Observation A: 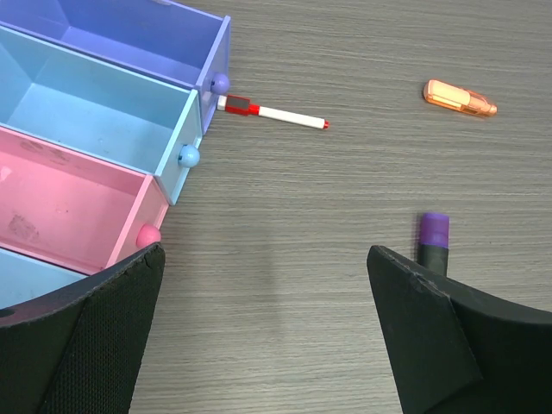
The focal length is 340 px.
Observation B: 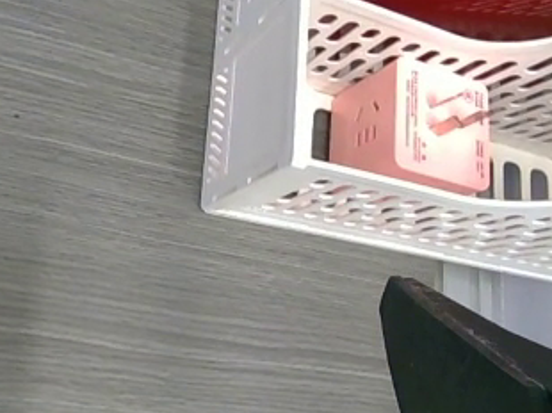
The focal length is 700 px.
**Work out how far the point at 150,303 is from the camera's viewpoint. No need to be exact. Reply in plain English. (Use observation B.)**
Relative to the camera, the point at 150,303 sits at a depth of 33 cm.

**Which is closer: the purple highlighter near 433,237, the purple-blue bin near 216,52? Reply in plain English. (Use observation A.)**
Comparing the purple highlighter near 433,237 and the purple-blue bin near 216,52, the smaller distance from the camera belongs to the purple-blue bin.

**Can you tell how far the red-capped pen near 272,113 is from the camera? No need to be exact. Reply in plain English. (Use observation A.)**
The red-capped pen near 272,113 lies at roughly 34 cm from the camera.

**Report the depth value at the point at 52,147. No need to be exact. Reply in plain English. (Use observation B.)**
The point at 52,147 appears at a camera distance of 32 cm.

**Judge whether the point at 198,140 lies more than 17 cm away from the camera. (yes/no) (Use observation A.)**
yes

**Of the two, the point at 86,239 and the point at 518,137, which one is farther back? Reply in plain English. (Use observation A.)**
Comparing how far the point at 86,239 and the point at 518,137 are from the camera, the farther is the point at 518,137.

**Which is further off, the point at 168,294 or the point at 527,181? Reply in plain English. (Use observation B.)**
Out of the point at 168,294 and the point at 527,181, the one further from the camera is the point at 527,181.

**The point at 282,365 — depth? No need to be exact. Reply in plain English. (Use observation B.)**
From the lens, the point at 282,365 is about 36 cm away.

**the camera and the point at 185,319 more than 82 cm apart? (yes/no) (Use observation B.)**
no

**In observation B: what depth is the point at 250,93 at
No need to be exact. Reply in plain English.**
The point at 250,93 appears at a camera distance of 32 cm.

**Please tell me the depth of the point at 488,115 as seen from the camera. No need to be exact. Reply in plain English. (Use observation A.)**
The estimated depth of the point at 488,115 from the camera is 38 cm.

